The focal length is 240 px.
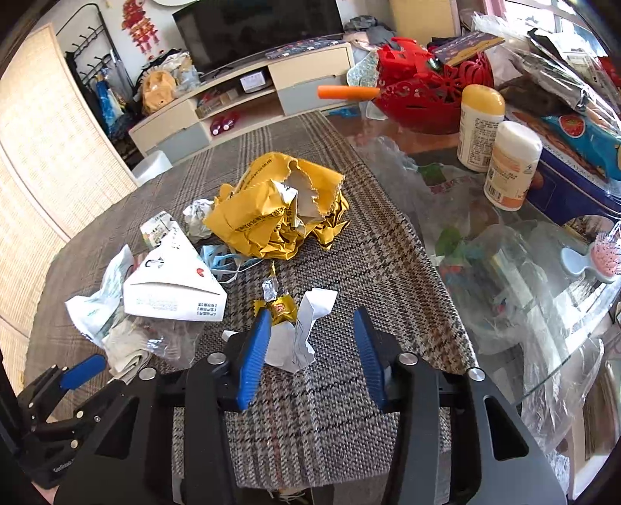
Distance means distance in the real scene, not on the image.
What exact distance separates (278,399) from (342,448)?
0.055 meters

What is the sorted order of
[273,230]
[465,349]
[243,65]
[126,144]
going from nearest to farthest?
[465,349] < [273,230] < [243,65] < [126,144]

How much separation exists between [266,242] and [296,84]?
135.0cm

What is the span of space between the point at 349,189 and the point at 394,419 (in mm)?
215

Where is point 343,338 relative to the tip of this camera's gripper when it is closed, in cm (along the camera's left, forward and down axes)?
(-2.2, 2.7, 2.1)

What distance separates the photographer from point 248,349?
8.3 centimetres

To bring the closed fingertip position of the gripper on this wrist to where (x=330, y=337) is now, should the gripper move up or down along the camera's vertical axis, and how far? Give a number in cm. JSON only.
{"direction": "down", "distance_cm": 2.1}

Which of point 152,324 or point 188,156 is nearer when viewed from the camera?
point 152,324

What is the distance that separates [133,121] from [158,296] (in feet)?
6.522

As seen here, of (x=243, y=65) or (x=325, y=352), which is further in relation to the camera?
(x=243, y=65)

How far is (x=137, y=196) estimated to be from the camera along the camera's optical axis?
0.419 meters

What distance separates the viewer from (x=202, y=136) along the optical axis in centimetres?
126.9

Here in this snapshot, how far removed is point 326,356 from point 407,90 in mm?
291

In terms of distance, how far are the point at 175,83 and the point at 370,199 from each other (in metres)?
1.616

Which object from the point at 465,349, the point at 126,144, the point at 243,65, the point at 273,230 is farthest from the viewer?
the point at 126,144

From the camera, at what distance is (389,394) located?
6.4cm

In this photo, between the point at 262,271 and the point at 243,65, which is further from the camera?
the point at 243,65

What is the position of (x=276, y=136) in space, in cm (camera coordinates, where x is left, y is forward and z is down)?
(5.8, 37.8, -20.8)

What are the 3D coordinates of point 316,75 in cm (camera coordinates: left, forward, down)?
(-3.9, 108.1, -102.9)

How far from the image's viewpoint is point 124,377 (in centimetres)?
14.5

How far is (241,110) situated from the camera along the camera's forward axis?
1.408 metres

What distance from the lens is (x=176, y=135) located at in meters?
1.204

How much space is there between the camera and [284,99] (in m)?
1.182

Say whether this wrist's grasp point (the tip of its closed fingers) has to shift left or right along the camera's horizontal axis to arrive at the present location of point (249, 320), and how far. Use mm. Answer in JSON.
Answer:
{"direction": "left", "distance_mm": 50}

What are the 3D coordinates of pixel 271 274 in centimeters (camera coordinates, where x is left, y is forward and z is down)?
(3.3, 20.4, 1.6)

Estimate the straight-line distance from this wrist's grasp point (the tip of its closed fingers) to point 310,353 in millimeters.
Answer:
31

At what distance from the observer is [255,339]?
0.298 feet
